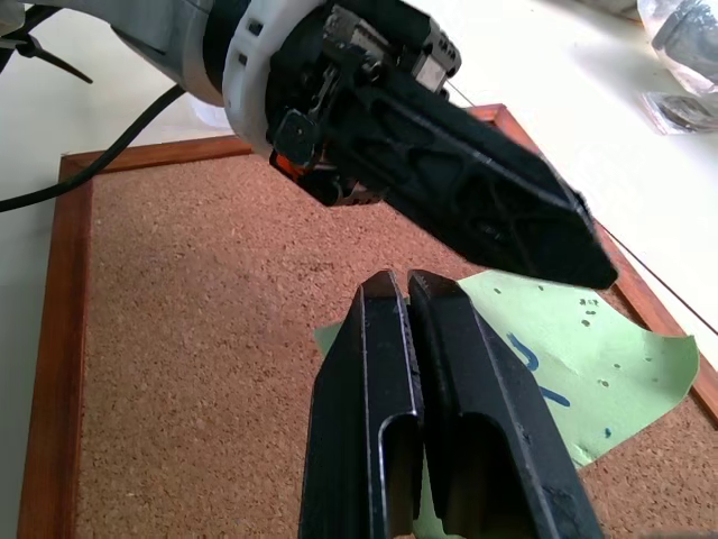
Of the green note @ [583, 359] and the point at [530, 194], the one nearer the lens is the point at [530, 194].
In terms of distance to the camera, between the point at [439, 346] and the point at [30, 310] the larger belongs to the point at [30, 310].
The point at [30, 310] lies at a distance from the green note @ [583, 359] of about 265 millimeters.
The distance from the point at [316, 148] to the point at [595, 145] is 306 millimeters.
From the point at [439, 346] to the point at [447, 364] it is 4 millimeters.
As for the point at [447, 364] and the point at [316, 148], the farther away is the point at [316, 148].
In the depth comparison of the point at [595, 145] and the point at [433, 231], the closer one is the point at [433, 231].
